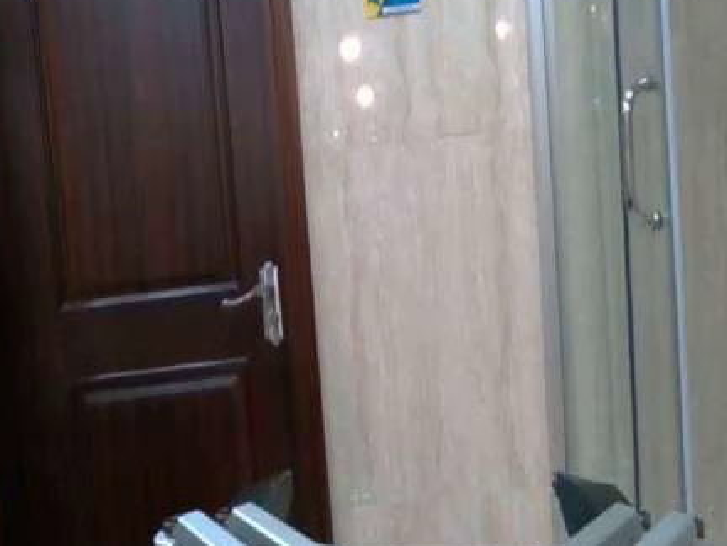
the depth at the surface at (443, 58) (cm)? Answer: 123.7 cm
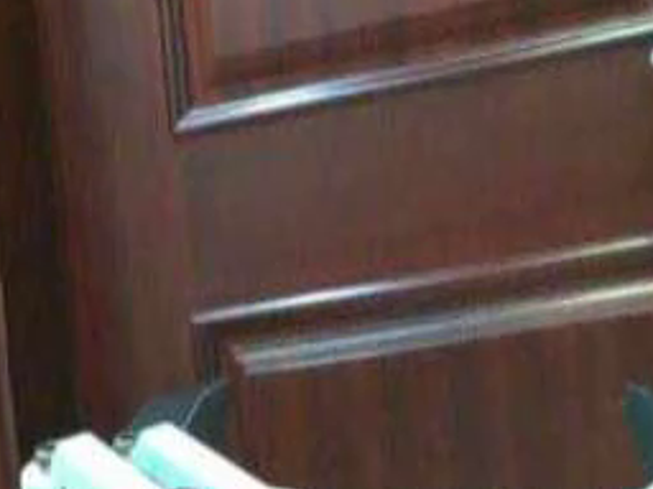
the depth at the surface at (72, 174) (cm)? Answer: 78.9 cm
